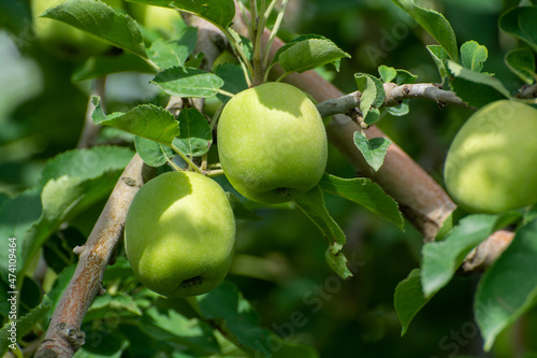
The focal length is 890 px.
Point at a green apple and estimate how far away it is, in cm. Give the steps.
Location: (180, 234)
Opposite edges: (177, 297), (182, 172)
Size in the image = sqrt((182 - 177)**2 + (297 - 172)**2) = 125 px
Real size ~ 7.0 cm
Distance from the camera = focal length * real size / size in the image = 890 * 7.0 / 125 = 49.8 cm
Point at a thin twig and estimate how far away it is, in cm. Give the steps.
Location: (391, 98)
Opposite edges: (317, 105), (452, 91)
Size in the image = sqrt((452 - 317)**2 + (105 - 91)**2) = 136 px
Real size ~ 7.7 cm
Distance from the camera = focal length * real size / size in the image = 890 * 7.7 / 136 = 50.4 cm
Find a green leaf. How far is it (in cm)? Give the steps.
Location: (73, 189)
Opposite edges: (19, 265), (113, 147)
Size in the image = sqrt((113 - 19)**2 + (265 - 147)**2) = 151 px
Real size ~ 10.3 cm
Distance from the camera = focal length * real size / size in the image = 890 * 10.3 / 151 = 60.7 cm
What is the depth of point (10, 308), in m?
0.601
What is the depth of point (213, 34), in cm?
66.6
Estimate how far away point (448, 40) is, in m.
0.504
